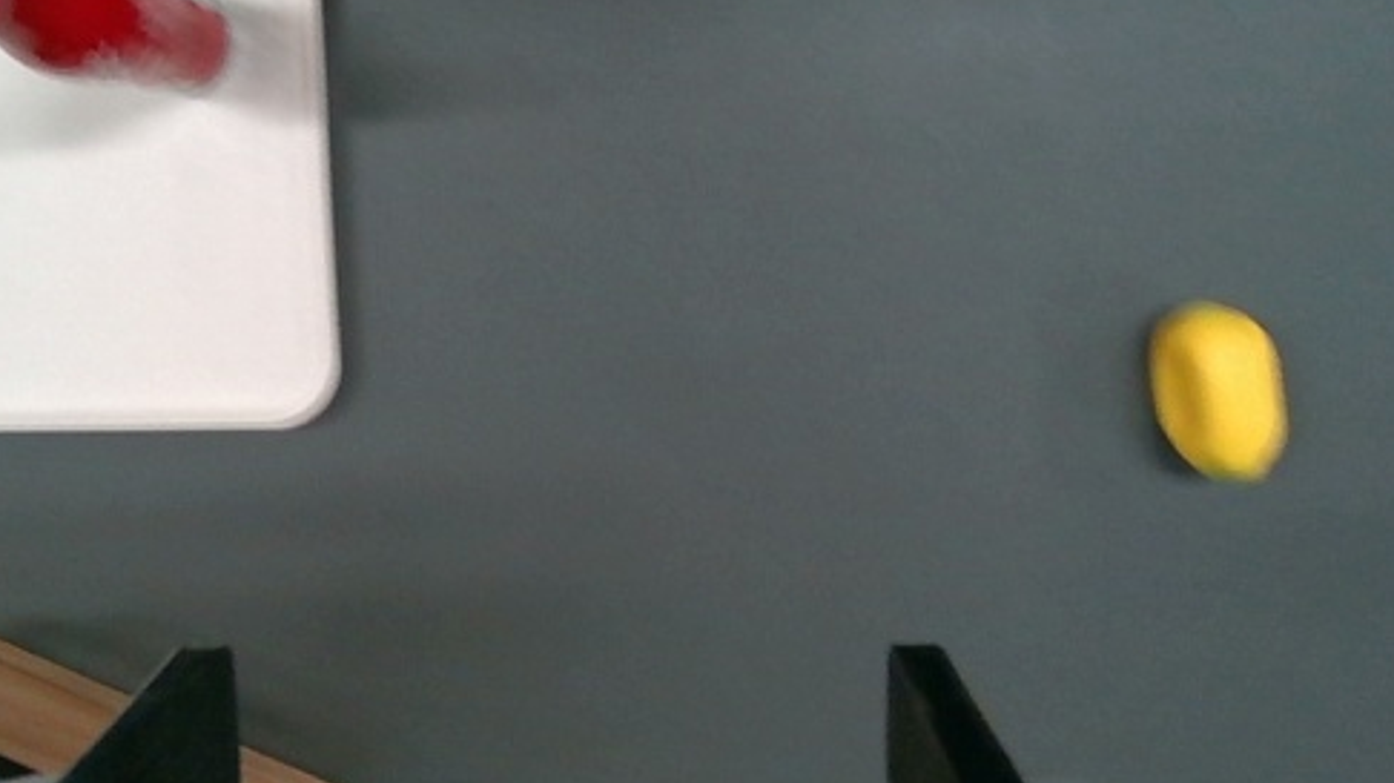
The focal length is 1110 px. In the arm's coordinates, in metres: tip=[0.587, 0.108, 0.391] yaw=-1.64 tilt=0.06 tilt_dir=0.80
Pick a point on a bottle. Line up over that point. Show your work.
Bottle: pixel (78, 15)
Going straight down, the gripper lands at: (638, 322)
Error right in the image ≈ -0.206 m
Error up in the image ≈ 0.136 m
Image right, in the arm's axes = (cos(yaw), sin(yaw)) = (cos(-1.64), sin(-1.64)) = (-0.069, -0.998)
Image up, in the arm's axes = (-sin(yaw), cos(yaw)) = (0.998, -0.069)
Move = error right * image right + error up * image up = -0.206 * (-0.069, -0.998) + 0.136 * (0.998, -0.069) = (0.150, 0.196) m
Goal = tip + move = (0.587, 0.108) + (0.150, 0.196) = (0.737, 0.304) m
Length of the move = sqrt(0.150^2 + 0.196^2) = 0.247 m
Lined up already (within 0.02 m)? 0.247 >= 0.02, so no
